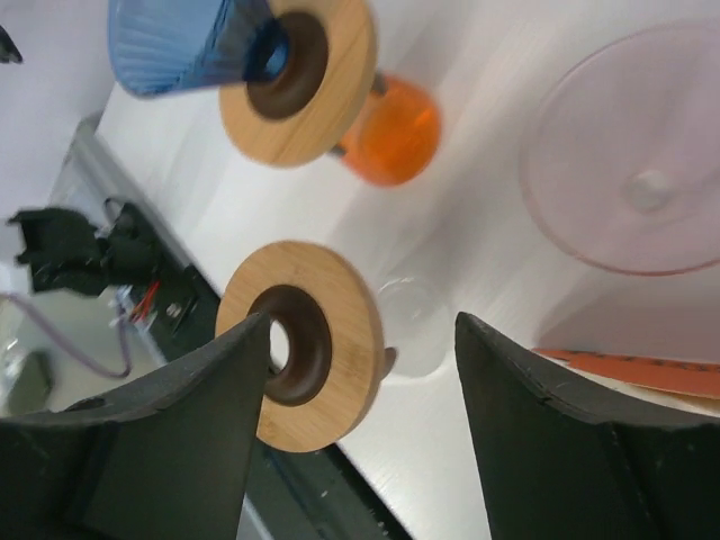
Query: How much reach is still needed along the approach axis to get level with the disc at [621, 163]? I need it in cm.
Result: 15.8cm along the approach axis.
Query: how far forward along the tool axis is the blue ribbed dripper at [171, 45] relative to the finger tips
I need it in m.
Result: About 0.168m.
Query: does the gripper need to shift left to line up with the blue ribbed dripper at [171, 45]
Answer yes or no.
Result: Yes.
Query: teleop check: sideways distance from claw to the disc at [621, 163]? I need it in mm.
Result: 172mm right, roughly.
